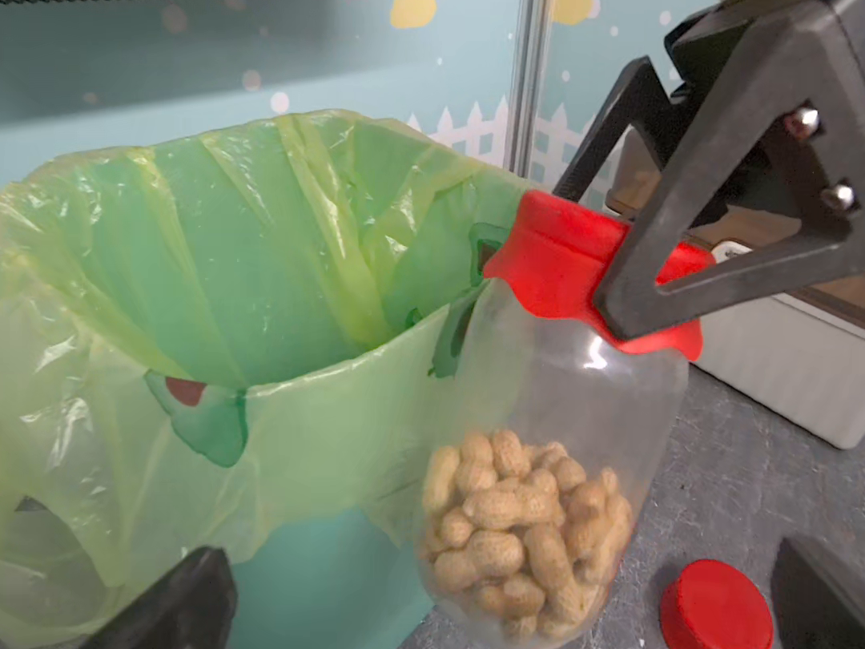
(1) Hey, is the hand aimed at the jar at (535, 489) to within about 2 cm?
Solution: no
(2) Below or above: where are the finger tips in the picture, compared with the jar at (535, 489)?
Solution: The finger tips appear below the jar at (535, 489) in the picture.
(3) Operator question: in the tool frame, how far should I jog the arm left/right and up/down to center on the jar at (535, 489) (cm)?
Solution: You'd move 1.1 cm to the right and 3.6 cm down.
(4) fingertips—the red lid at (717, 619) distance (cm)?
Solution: It's 33.5 cm.
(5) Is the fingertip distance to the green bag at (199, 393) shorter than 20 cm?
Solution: yes
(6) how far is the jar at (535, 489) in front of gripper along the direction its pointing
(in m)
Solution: It's 0.053 m.
